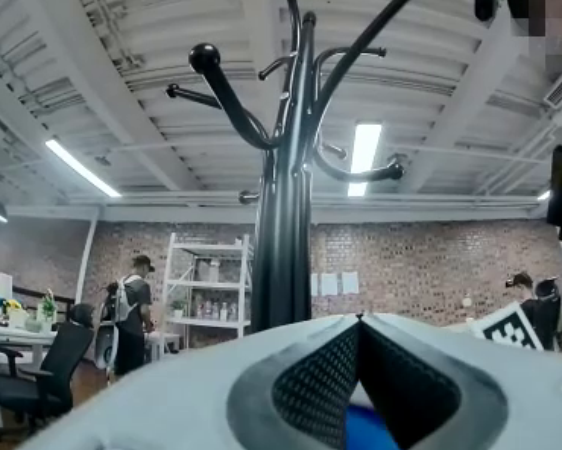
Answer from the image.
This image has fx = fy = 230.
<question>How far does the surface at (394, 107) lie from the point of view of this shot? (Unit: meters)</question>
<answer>1.915 meters</answer>
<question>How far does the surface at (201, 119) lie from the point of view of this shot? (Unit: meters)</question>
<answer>2.509 meters</answer>
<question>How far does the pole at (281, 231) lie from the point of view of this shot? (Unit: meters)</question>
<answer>0.214 meters</answer>
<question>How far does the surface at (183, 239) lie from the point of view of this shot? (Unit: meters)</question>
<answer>3.778 meters</answer>
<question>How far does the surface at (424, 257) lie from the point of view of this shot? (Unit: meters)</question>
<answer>2.970 meters</answer>
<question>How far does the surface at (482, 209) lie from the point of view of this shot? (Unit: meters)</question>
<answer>2.909 meters</answer>
